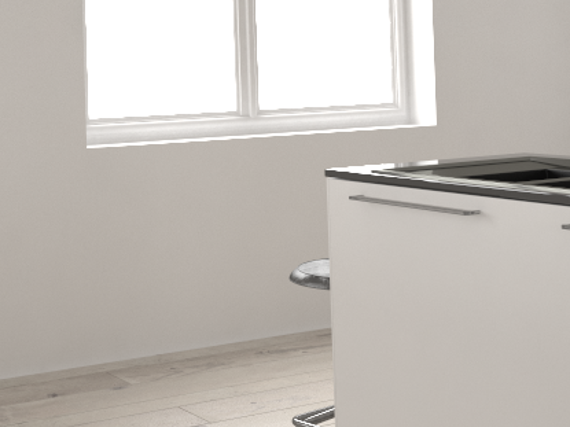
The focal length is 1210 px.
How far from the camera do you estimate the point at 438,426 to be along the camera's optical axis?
2637 millimetres

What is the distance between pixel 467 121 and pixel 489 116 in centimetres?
14

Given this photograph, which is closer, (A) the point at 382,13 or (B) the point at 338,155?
(B) the point at 338,155

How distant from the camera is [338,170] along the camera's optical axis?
283 centimetres

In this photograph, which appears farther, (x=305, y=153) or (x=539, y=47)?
(x=539, y=47)

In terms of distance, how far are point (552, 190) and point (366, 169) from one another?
59cm

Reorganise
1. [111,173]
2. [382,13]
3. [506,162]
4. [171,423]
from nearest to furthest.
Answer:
[506,162], [171,423], [111,173], [382,13]

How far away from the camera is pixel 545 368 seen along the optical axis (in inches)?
93.2

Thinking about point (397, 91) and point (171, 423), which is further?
point (397, 91)

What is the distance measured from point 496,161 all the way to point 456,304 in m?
0.55

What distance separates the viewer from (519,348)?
7.93ft

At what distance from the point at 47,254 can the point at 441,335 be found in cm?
234

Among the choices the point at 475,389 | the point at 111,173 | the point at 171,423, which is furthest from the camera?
the point at 111,173

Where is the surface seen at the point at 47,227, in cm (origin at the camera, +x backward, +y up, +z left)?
(-459, -6, 90)

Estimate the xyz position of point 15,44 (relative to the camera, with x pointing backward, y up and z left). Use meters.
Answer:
(-4.44, 0.62, 1.00)

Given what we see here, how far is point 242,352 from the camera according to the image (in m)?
4.91

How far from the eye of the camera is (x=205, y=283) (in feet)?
16.4

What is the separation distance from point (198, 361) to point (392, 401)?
82.4 inches

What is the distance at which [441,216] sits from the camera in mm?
2555

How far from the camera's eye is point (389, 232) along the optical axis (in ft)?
8.86

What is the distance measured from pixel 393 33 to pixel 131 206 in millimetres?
1628

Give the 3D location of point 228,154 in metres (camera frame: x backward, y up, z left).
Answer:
(-5.01, 0.24, 0.23)

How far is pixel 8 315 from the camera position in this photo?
4.53 metres
